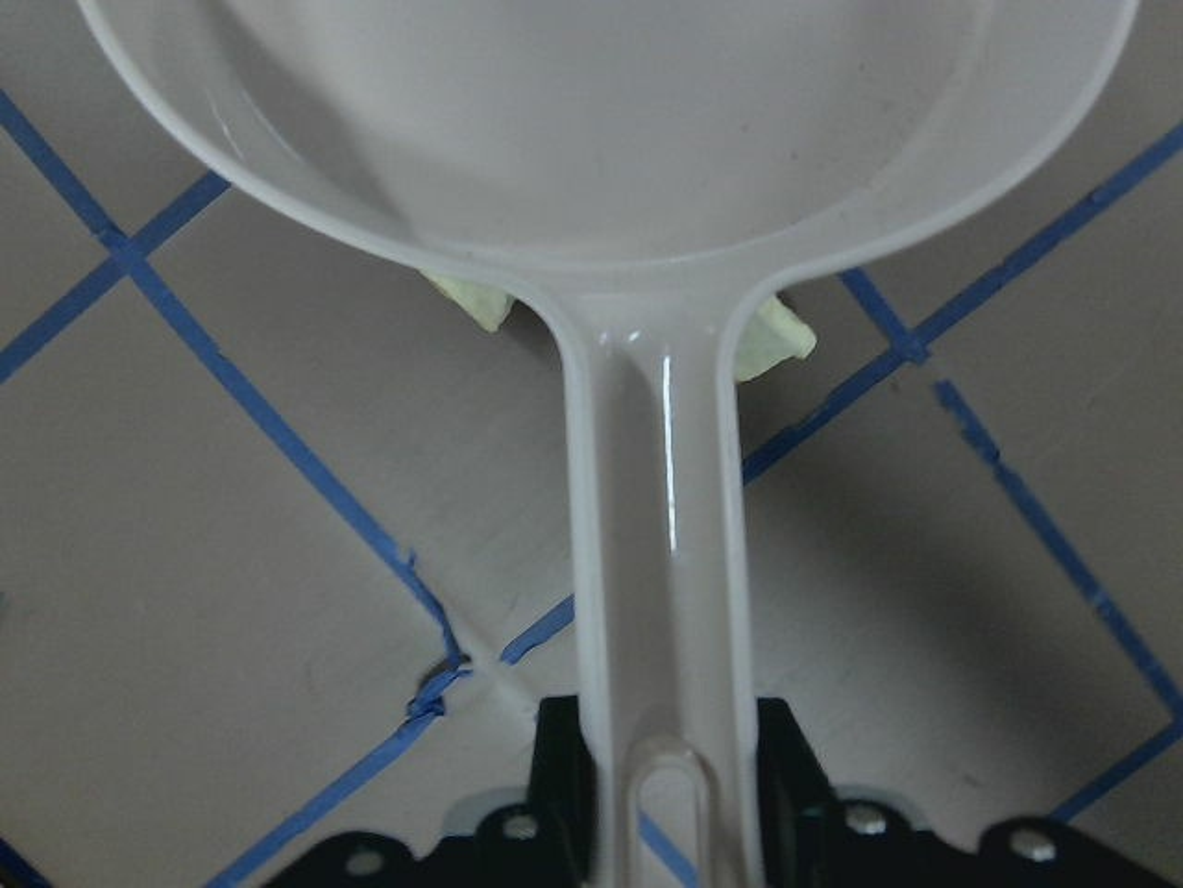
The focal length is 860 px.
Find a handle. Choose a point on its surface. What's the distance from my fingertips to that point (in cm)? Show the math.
Where the fingertips would meet: at (663, 754), depth ≈ 16.0 cm
Handle: at (668, 702), depth ≈ 14.7 cm
Ahead = object depth - fingertip depth = 14.7 - 16.0 = -1.3 cm
Right of the fingertips ≈ 0.0 cm
Down from the fingertips ≈ -1.4 cm
Total distance = √(ahead² + right² + down²) = √((-1.3)² + 0.0² + (-1.4)²) = 1.9 cm
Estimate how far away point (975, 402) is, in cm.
38.9
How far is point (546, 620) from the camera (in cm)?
39.5
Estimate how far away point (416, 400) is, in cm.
37.7
